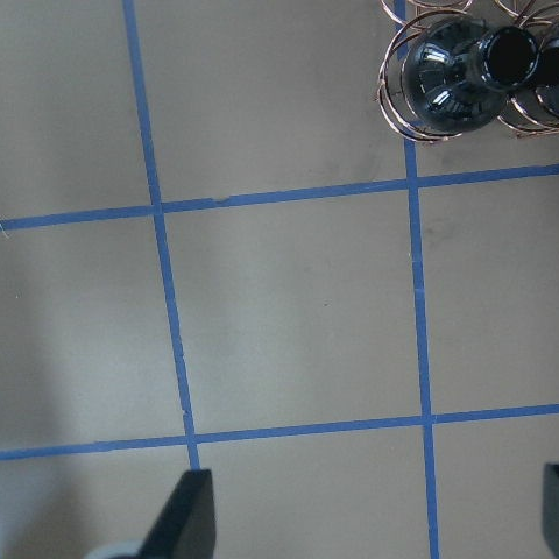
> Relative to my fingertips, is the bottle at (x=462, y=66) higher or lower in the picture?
higher
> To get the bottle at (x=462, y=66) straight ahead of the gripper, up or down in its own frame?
up
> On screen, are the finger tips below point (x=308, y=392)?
yes
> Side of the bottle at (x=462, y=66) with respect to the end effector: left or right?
right
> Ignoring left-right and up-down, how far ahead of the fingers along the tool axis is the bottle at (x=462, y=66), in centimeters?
16.5
